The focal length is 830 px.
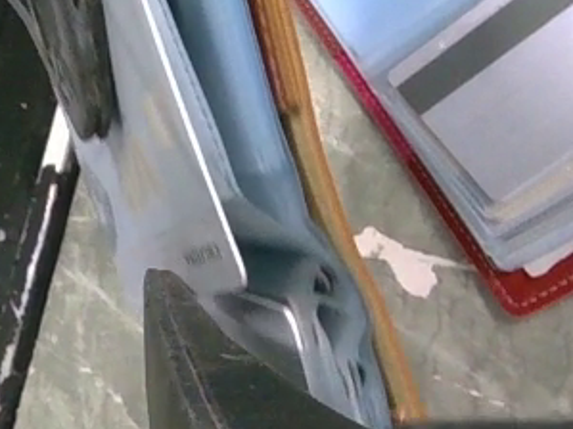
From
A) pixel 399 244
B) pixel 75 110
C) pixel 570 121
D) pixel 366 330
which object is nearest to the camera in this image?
pixel 366 330

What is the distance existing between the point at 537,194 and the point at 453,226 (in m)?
0.027

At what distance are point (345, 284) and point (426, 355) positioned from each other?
0.510 ft

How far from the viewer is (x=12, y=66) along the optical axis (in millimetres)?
333

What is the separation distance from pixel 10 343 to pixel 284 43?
231 millimetres

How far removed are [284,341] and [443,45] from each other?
0.171 metres

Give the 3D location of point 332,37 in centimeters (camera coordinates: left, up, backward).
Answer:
(-1.4, 5.9, -28.6)

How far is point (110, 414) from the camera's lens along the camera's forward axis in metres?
0.290

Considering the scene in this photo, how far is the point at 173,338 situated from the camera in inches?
4.19

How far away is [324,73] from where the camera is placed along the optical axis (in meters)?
0.292

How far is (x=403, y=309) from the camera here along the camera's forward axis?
0.270 meters

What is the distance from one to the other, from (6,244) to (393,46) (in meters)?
0.162

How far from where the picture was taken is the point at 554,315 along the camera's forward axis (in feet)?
0.846

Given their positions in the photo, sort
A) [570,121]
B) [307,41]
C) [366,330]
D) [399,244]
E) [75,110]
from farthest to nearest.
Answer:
[307,41] > [399,244] > [570,121] > [75,110] > [366,330]

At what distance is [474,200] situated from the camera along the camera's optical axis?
0.828ft

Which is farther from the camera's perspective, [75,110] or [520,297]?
[520,297]

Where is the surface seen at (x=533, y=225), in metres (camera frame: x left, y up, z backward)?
(-0.066, -0.003, -0.249)

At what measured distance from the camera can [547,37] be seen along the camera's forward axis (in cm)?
25.8

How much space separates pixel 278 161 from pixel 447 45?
0.165 meters

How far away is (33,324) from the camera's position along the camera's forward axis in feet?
1.007

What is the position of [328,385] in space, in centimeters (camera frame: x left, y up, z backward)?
(-0.5, -2.3, -11.7)

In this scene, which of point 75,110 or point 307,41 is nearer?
point 75,110
